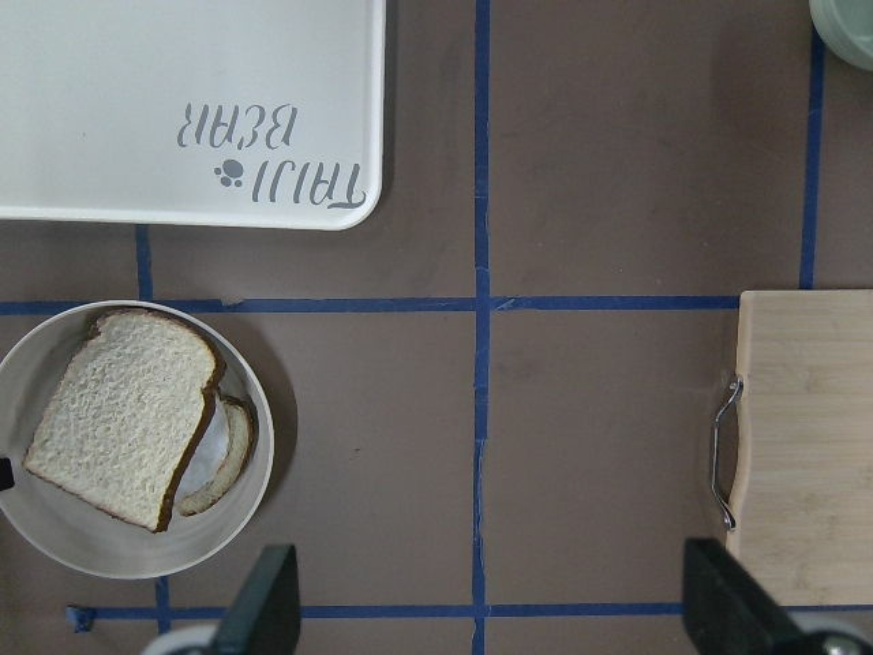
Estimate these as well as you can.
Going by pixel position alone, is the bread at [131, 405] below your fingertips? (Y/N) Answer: N.
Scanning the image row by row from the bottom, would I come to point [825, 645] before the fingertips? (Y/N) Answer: Y.
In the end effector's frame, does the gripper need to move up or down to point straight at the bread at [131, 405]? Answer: Down.
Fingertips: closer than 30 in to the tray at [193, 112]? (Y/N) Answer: Y.
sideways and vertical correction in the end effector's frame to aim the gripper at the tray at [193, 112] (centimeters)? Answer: 18.5 cm to the left, then 17.5 cm up.
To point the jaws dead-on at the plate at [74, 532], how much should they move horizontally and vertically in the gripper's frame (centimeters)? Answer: 28.2 cm to the left, then 12.7 cm down.
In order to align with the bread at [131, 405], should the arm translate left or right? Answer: Left.
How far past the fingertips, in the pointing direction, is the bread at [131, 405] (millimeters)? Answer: 283 mm.
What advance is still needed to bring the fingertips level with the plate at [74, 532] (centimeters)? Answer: 29.3 cm.
